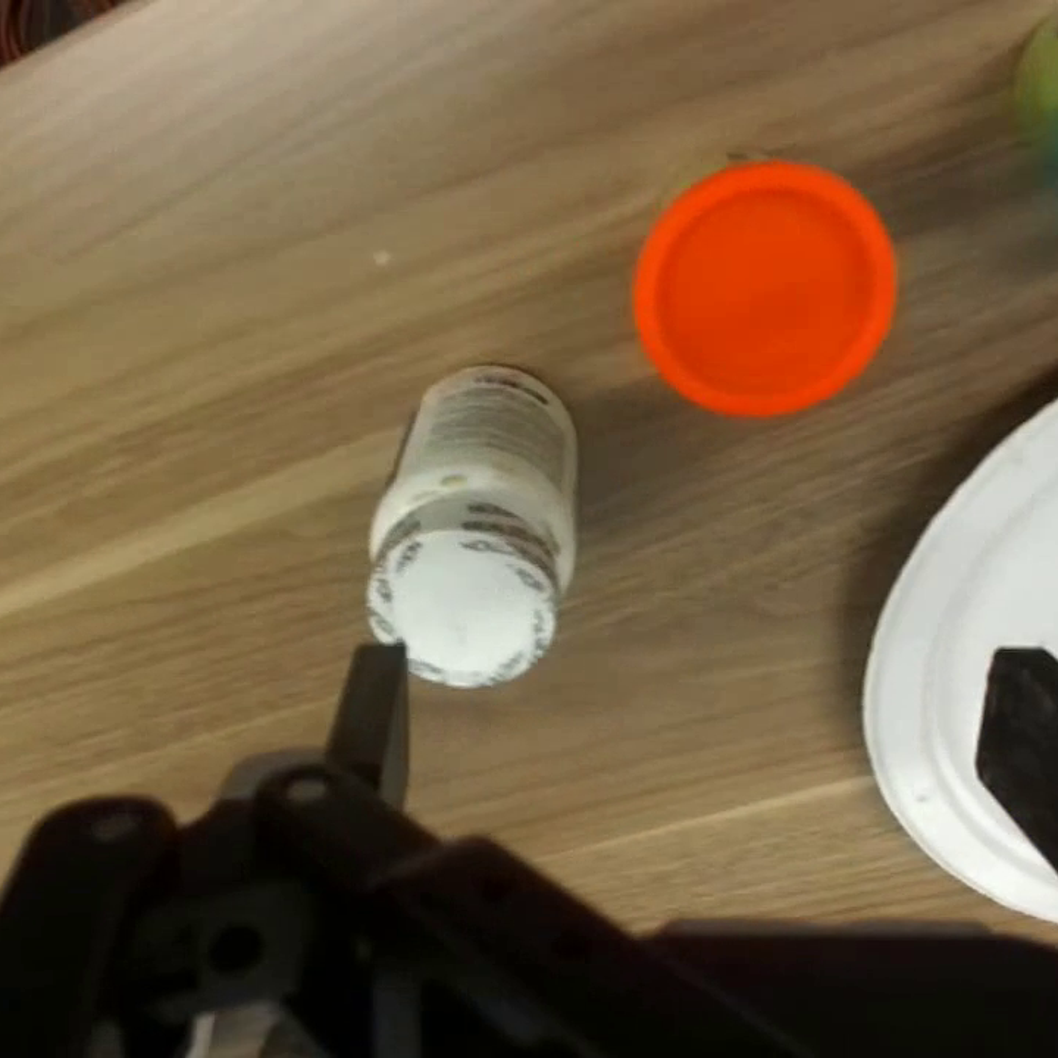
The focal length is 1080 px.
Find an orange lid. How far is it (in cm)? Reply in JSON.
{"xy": [767, 259], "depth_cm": 21.1}
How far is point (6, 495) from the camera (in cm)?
31.6
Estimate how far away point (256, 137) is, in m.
0.26
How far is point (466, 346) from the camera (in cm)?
28.1
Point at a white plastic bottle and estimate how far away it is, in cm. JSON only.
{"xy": [473, 519], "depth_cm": 21.6}
